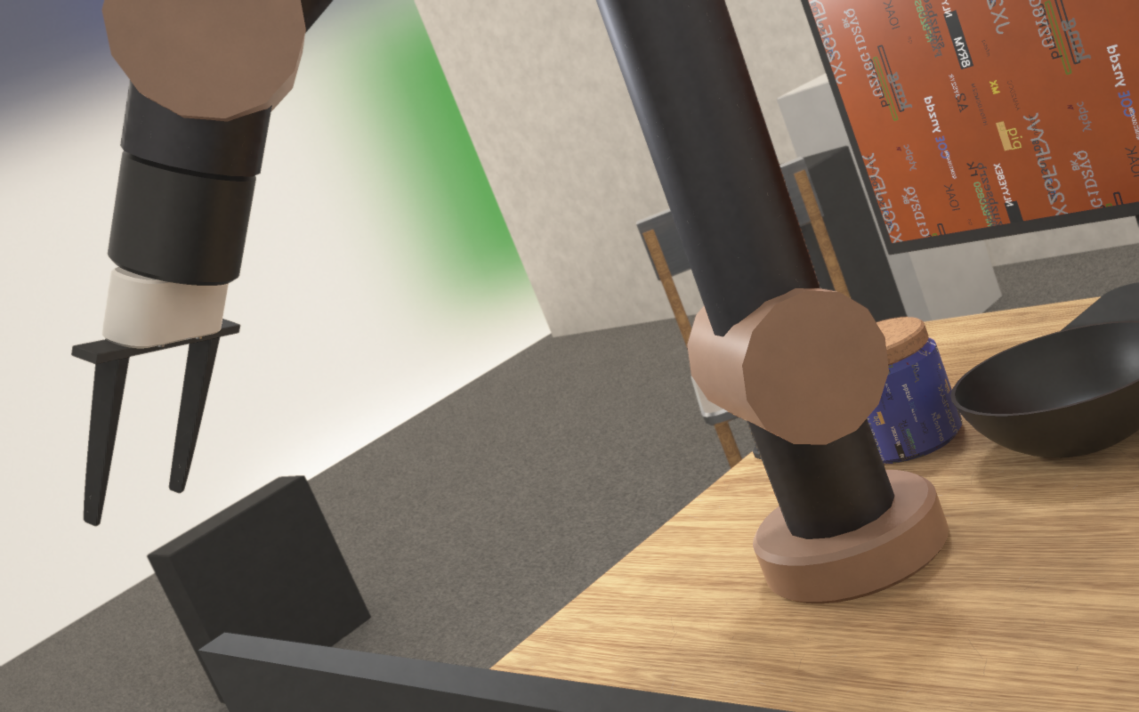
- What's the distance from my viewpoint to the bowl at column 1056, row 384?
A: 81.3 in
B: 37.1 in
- B: 37.1 in
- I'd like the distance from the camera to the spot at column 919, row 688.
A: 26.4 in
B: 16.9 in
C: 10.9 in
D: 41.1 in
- A: 26.4 in
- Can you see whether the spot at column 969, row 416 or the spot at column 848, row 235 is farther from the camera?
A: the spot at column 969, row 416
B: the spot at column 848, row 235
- B: the spot at column 848, row 235
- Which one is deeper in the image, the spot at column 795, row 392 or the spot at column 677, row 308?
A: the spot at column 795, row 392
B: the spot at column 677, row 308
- B: the spot at column 677, row 308
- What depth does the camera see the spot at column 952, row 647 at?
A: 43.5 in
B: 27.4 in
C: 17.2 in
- B: 27.4 in
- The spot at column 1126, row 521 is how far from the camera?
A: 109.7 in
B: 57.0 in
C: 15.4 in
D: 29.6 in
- D: 29.6 in
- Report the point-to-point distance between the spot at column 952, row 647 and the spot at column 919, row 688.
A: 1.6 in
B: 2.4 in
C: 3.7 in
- A: 1.6 in
